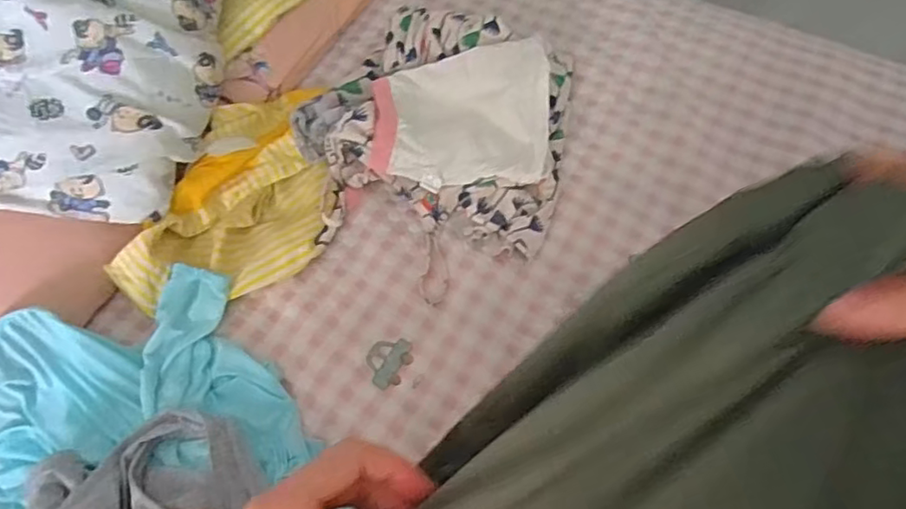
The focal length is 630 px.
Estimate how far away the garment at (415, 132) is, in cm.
66.2
